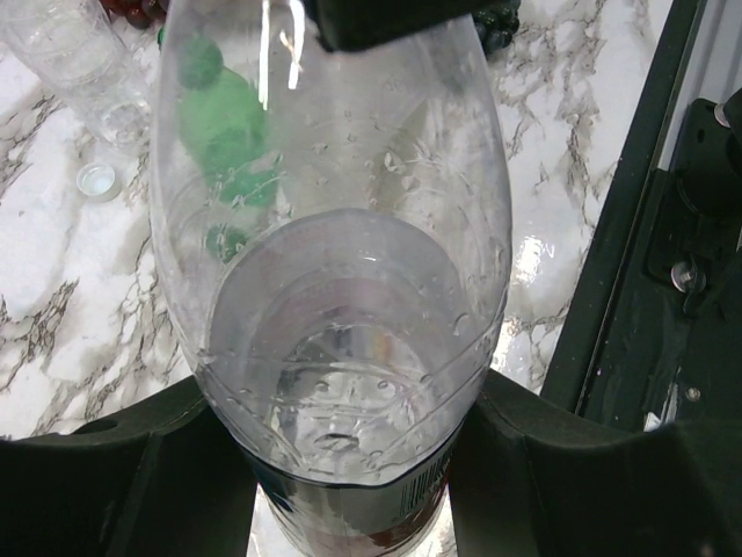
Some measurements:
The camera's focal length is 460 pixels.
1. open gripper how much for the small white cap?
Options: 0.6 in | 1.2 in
1.2 in
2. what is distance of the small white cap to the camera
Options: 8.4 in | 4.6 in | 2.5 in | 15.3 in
15.3 in
